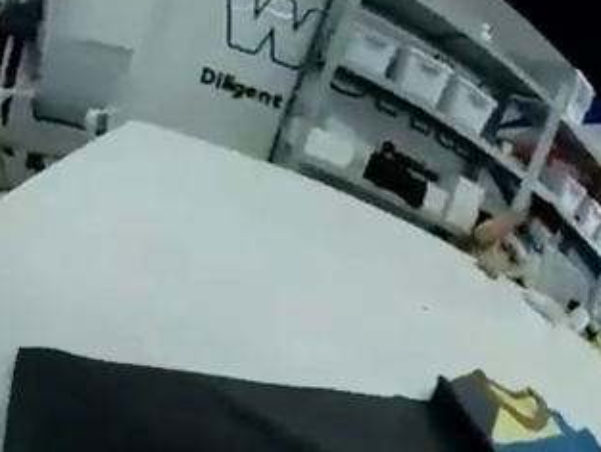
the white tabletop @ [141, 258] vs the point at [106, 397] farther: The white tabletop @ [141, 258]
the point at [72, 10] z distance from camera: 177.4 cm
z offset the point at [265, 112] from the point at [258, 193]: 190.8 cm
